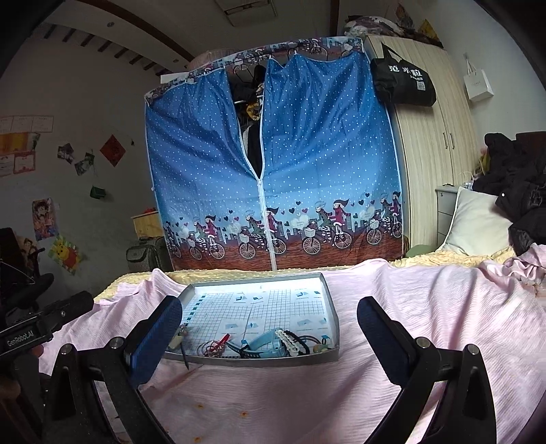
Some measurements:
Prompt: Is the spot at pixel (160, 330) in front of the spot at pixel (148, 80), as seen from the camera? Answer yes or no.
Response: Yes.

Prompt: If you measured from the camera, would the spot at pixel (376, 102) or the spot at pixel (282, 380) be closer? Answer in a sentence.
Response: I'd say the spot at pixel (282, 380).

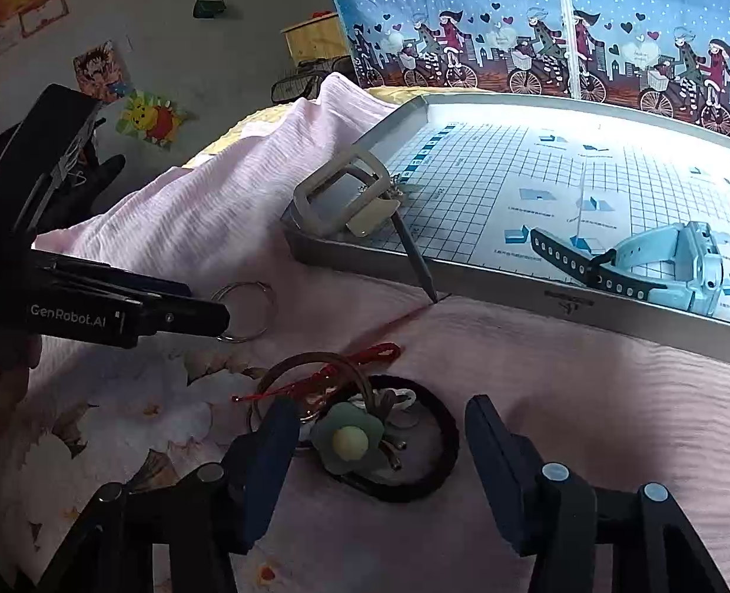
Prompt: Is the spot at pixel (110, 330) in front of the spot at pixel (310, 266), as seen from the camera? Answer yes or no.
Response: Yes.

Prompt: If you measured from the camera, would the spot at pixel (391, 580) or the spot at pixel (276, 166) be closer? Answer in a sentence.
Response: I'd say the spot at pixel (391, 580).

